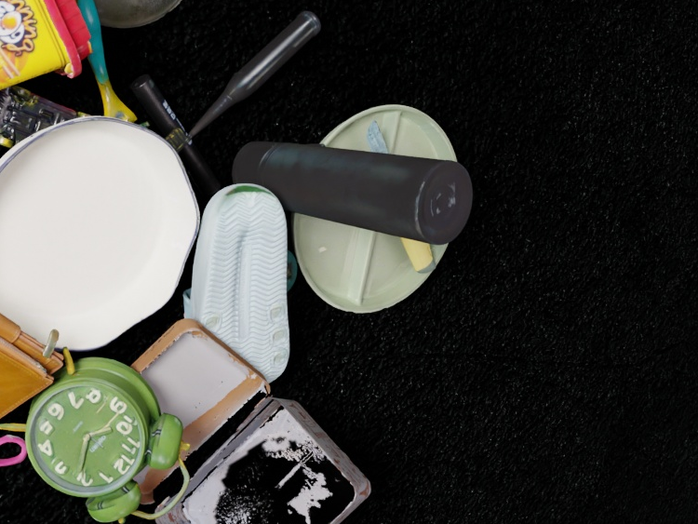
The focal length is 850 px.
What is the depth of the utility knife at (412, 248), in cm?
92.1
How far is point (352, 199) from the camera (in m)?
0.732
